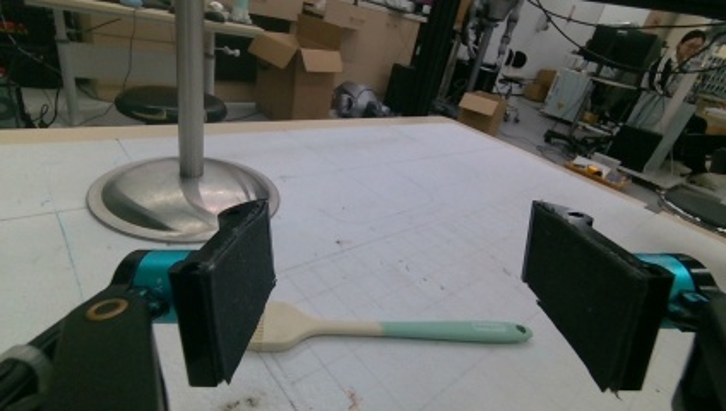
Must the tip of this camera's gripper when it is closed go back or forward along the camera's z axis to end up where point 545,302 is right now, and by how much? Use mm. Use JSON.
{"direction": "back", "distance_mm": 19}

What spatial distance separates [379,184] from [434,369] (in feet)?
0.80

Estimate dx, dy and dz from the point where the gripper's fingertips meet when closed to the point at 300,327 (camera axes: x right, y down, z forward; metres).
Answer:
(-0.047, 0.066, 0.108)

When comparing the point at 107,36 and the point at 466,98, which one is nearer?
the point at 107,36

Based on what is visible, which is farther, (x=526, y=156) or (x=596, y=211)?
(x=526, y=156)

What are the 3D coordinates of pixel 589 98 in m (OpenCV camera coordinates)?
(2.207, -1.042, 3.594)

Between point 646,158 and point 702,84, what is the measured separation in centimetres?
79.2

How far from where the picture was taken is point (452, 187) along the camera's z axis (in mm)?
461

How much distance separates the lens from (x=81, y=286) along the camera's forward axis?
215mm

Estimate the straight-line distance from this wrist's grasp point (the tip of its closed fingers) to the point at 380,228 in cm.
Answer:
22.8

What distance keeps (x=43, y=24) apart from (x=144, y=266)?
257.7 centimetres

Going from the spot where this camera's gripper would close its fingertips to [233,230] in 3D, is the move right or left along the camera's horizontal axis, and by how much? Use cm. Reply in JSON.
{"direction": "left", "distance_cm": 3.7}

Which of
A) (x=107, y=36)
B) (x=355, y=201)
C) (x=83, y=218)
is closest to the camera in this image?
(x=83, y=218)

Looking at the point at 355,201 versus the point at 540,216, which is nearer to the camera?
the point at 540,216

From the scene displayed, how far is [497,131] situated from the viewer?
3309 mm

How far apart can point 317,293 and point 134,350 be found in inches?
8.01

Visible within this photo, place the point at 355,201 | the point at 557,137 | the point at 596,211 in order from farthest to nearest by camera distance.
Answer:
the point at 557,137, the point at 596,211, the point at 355,201

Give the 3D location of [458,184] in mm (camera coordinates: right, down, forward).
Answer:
(121, -27, 476)

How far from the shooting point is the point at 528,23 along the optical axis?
161.94 inches

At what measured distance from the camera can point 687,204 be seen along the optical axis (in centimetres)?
119.4

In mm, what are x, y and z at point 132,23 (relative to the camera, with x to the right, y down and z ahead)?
(-1265, -1001, 2022)

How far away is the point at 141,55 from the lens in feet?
5.76

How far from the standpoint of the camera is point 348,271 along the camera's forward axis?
0.28 metres

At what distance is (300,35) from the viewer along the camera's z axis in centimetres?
259.1

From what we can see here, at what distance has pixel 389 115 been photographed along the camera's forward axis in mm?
2664

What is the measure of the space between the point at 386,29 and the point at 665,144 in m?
2.45
